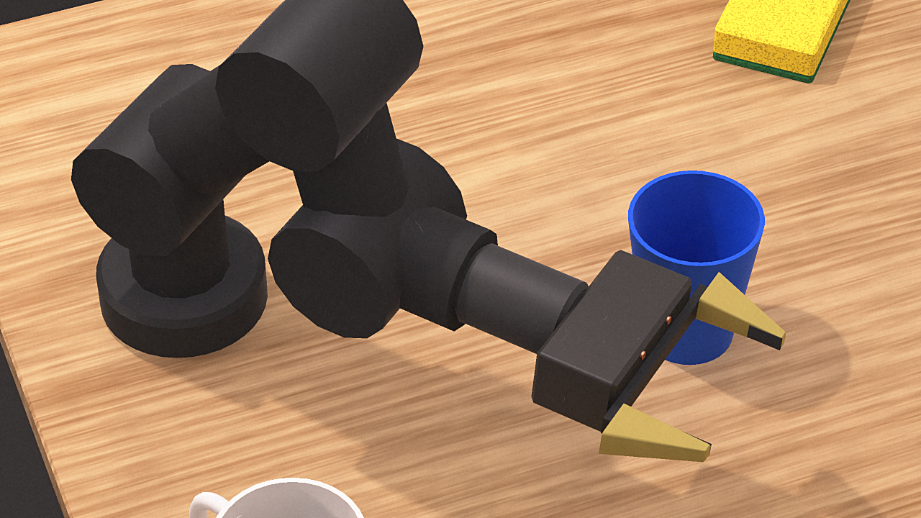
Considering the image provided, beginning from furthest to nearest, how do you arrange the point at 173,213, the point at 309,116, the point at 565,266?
1. the point at 565,266
2. the point at 173,213
3. the point at 309,116

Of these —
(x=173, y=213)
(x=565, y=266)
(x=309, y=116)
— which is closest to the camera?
(x=309, y=116)

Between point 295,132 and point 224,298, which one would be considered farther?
point 224,298

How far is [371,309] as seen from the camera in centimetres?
154.0

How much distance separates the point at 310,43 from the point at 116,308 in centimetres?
29.8

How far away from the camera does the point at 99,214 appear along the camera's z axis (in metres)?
1.642

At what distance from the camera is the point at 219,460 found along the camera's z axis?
1.639m

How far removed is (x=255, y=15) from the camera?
6.356ft

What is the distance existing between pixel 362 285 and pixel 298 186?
0.225 feet

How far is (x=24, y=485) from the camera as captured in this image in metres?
2.630

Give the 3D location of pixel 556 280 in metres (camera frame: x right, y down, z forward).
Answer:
(0.055, 0.013, 1.521)

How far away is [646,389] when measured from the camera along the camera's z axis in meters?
1.679

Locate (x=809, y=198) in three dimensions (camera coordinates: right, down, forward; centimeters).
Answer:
(23.6, -4.1, 180.0)

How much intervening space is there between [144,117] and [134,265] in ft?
0.388

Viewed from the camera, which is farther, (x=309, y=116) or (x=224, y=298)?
(x=224, y=298)

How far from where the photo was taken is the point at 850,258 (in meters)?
1.759

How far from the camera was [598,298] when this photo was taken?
1.520 m

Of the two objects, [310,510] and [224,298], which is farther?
[224,298]

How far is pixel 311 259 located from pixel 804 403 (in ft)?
1.115

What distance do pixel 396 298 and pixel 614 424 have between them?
15.8 cm

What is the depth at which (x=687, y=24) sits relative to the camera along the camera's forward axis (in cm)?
192.8

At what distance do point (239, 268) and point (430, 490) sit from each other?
0.660ft

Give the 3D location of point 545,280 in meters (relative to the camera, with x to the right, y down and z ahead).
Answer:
(0.049, 0.012, 1.521)
